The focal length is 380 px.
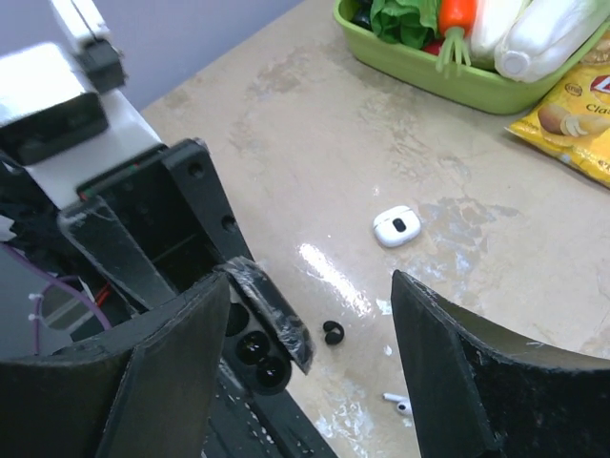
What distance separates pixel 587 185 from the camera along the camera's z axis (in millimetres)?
446

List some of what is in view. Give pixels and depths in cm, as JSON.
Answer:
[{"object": "white earbud case", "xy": [397, 226], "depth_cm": 43.8}, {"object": "loose white earbud", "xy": [400, 402], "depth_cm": 37.0}]

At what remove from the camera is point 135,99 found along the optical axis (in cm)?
67.0

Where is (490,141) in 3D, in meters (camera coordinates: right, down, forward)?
(0.238, -0.125, 0.500)

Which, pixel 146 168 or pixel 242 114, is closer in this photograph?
pixel 146 168

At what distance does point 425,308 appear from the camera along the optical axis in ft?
0.336

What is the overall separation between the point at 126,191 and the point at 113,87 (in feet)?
0.156

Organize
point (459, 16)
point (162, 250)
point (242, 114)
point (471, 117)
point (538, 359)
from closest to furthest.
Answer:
point (538, 359) < point (162, 250) < point (459, 16) < point (471, 117) < point (242, 114)

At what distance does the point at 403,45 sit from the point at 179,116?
378 millimetres

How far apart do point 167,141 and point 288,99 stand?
209mm

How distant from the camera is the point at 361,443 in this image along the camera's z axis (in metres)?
0.361

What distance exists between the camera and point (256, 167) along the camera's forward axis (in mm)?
550

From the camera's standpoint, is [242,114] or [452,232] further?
[242,114]

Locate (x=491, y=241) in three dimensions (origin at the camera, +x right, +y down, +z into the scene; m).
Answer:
(0.208, 0.008, 0.433)

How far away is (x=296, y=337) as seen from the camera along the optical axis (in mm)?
171

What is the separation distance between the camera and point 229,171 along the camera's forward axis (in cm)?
55.6

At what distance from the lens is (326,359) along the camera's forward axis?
40.3cm

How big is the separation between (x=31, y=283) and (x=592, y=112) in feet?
2.543
